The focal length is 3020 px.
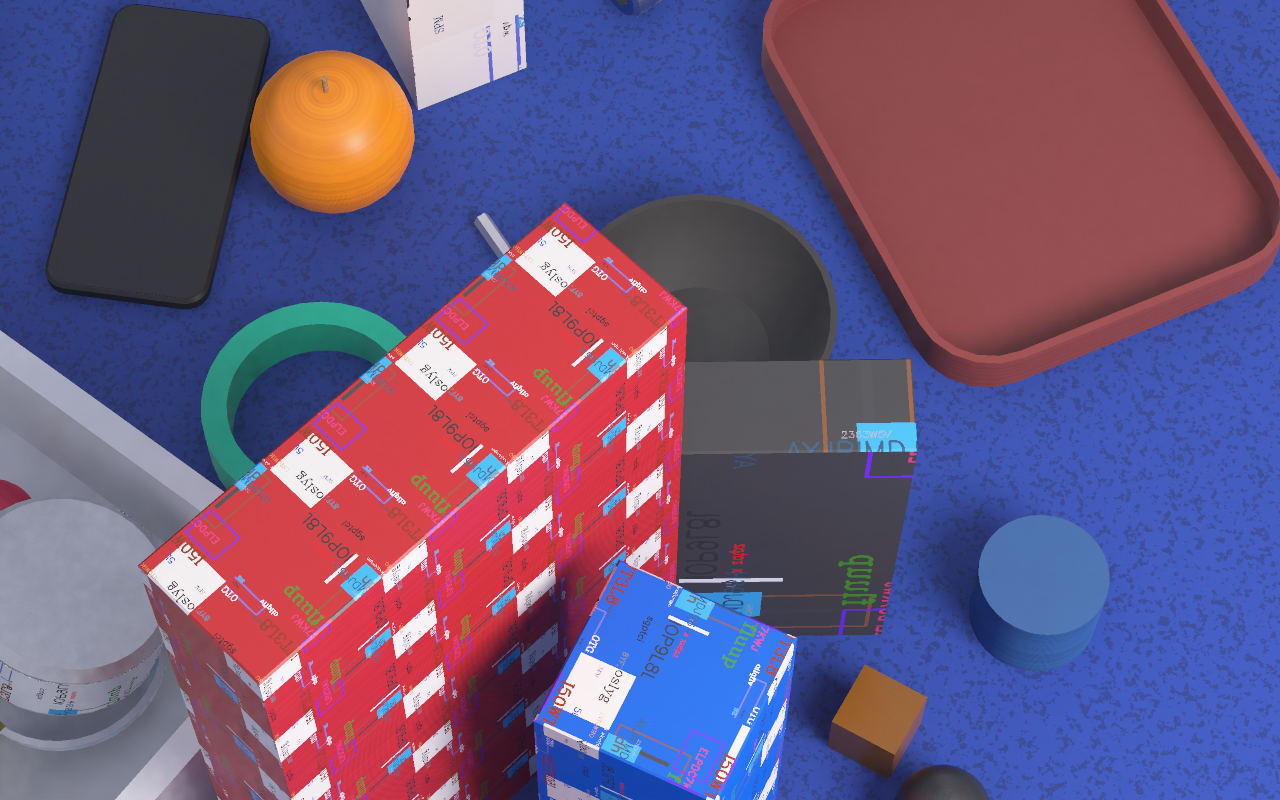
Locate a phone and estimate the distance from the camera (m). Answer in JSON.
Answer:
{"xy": [159, 157], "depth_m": 1.356}

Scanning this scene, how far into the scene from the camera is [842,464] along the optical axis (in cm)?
111.5

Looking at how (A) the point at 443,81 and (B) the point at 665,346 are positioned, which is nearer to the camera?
(B) the point at 665,346

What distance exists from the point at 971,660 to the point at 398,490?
14.52 inches

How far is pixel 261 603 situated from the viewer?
948 millimetres

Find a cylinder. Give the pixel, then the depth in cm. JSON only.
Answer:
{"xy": [1038, 592], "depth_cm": 122.7}

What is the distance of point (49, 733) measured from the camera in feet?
4.021

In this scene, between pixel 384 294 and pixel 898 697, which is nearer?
pixel 898 697

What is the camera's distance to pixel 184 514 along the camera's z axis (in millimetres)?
1221

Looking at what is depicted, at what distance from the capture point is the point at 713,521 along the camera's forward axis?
115.7cm

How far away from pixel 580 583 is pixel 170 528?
225mm

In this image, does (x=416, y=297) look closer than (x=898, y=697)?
No

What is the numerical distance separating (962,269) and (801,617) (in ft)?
0.628

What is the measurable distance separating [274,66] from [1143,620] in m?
0.468

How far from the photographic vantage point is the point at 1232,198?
4.447 ft

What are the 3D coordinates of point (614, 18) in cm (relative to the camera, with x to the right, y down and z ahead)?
(-1.2, -17.7, 140.1)

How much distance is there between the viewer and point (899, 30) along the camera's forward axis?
4.579 ft

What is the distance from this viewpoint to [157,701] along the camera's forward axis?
124.2 cm

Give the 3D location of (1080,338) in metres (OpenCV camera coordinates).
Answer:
(0.190, -0.027, 1.305)
